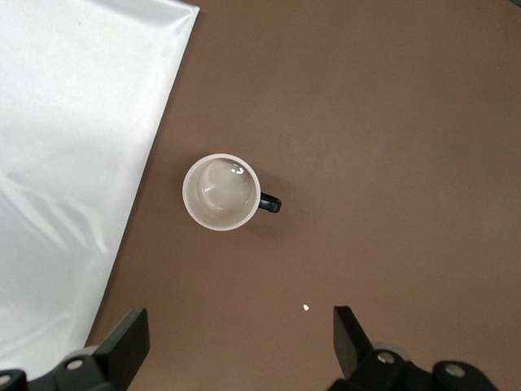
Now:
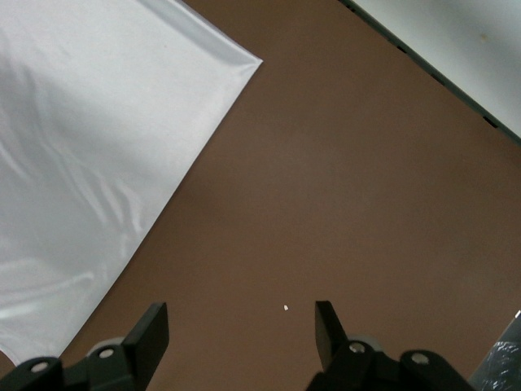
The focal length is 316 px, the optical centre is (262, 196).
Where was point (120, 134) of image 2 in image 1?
[56, 143]
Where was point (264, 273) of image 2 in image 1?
[267, 270]
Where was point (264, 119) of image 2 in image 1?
[221, 81]
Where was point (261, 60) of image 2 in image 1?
[198, 8]
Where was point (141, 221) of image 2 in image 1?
[105, 239]
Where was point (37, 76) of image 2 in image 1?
out of view
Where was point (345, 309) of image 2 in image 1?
[381, 293]
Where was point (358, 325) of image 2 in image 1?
[403, 310]
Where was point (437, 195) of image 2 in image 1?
[469, 122]
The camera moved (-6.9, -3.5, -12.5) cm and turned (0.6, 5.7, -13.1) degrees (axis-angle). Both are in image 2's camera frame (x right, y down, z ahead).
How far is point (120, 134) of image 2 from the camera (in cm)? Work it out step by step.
In image 1: (56, 143)
Lens distortion: small
With the camera's turn undone = (56, 143) rotated by (-0.6, -5.7, 13.1) degrees = (28, 91)
Disparity in x = 28 - 120 = -92 px
Pixels from centre = 28 - 262 = -234 px
Depth = (focal length × move right - pixels from centre × move ahead) / disparity = (316 × (-6.9) - (-234) × (-12.5)) / (-92) = (-2180.4 - 2925) / (-92) = -5105.4 / (-92) = 55.5 cm
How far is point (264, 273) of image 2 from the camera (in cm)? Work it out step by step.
In image 1: (267, 270)
Lens distortion: small
With the camera's turn undone = (267, 270) rotated by (-0.6, -5.7, 13.1) degrees = (218, 270)
Disparity in x = 218 - 264 = -46 px
Pixels from centre = 218 - 262 = -44 px
Depth = (focal length × move right - pixels from centre × move ahead) / disparity = (316 × (-6.9) - (-44) × (-12.5)) / (-46) = (-2180.4 - 550) / (-46) = -2730.4 / (-46) = 59.4 cm
